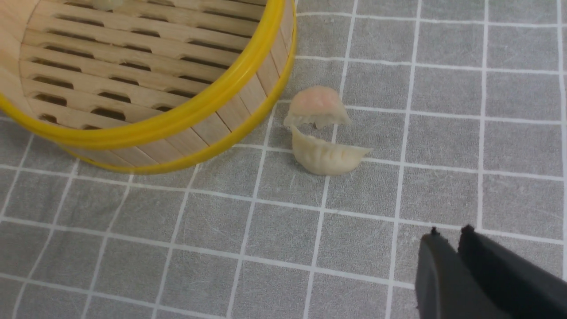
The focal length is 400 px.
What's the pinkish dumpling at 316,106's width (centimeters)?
3.9
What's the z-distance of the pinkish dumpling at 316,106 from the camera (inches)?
11.1
